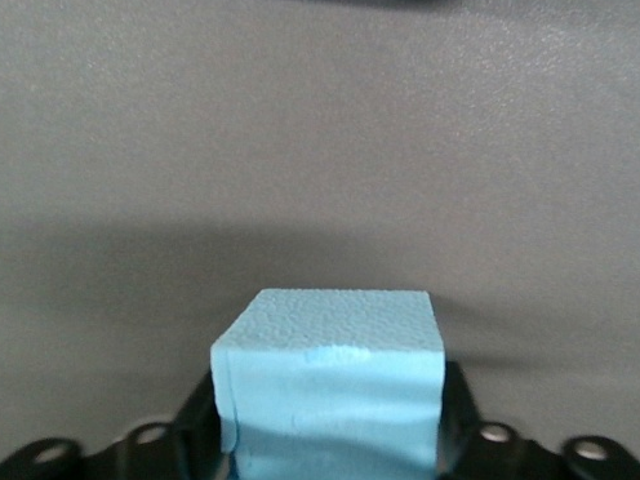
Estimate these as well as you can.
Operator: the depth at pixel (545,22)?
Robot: Around 160 mm.
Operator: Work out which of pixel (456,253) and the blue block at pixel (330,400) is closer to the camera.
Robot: the blue block at pixel (330,400)
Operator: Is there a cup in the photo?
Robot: No, there is no cup in the photo.
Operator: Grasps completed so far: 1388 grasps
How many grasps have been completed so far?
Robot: 1388 grasps have been completed so far.
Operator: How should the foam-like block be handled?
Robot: Hold it with a gentle, even grip so its surface doesn't get dented.
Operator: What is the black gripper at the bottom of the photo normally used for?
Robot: It is normally used for grasping and holding objects.
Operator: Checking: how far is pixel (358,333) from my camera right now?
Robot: That's 131 mm.
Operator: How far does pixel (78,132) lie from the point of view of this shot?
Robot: About 181 mm from the camera.
